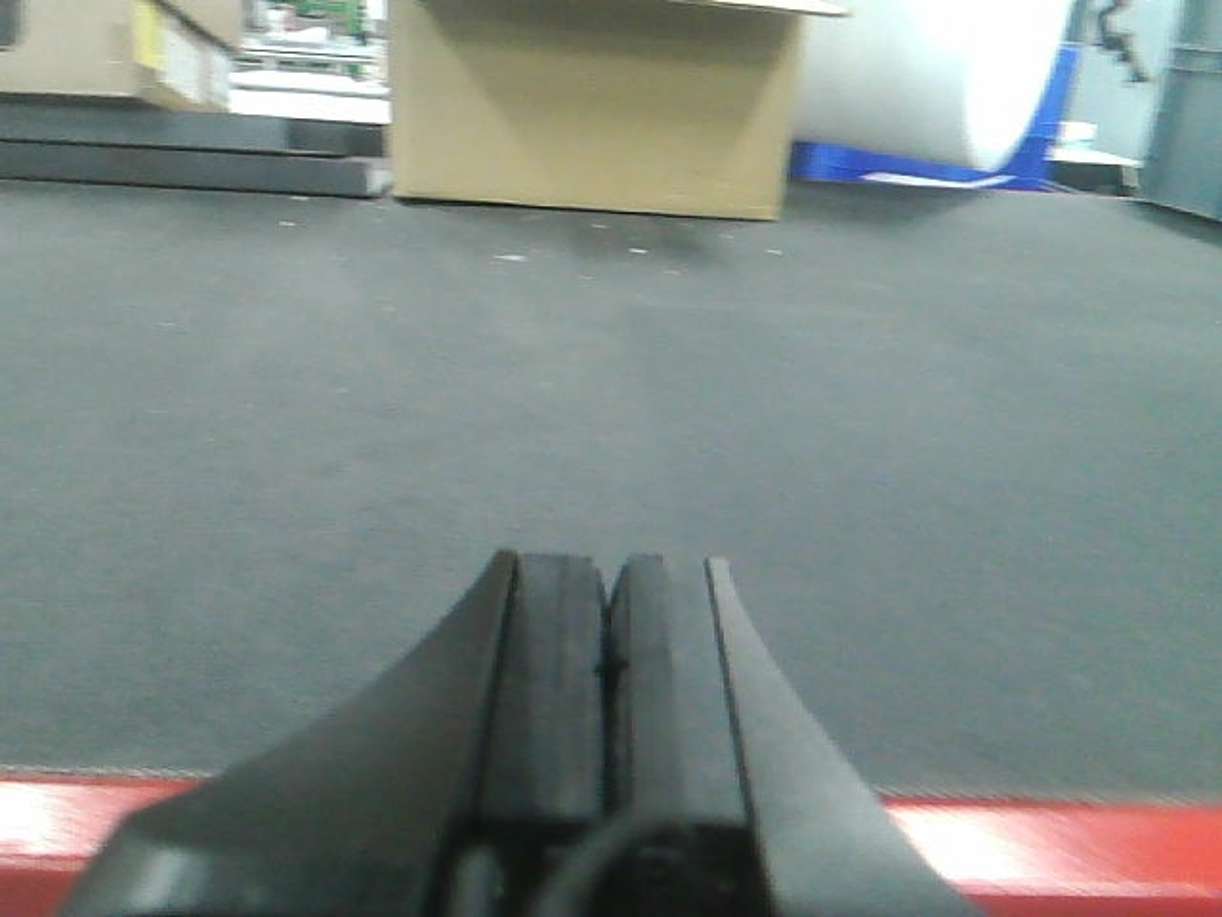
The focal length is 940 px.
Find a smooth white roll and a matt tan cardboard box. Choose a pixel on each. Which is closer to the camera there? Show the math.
Smooth white roll: pixel (940, 81), depth ≈ 116.6 cm
Matt tan cardboard box: pixel (652, 106), depth ≈ 104.3 cm
Depths: 104.3 < 116.6
Answer: matt tan cardboard box
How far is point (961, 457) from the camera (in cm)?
51.4
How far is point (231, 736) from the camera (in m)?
0.283
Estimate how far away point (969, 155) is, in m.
1.260
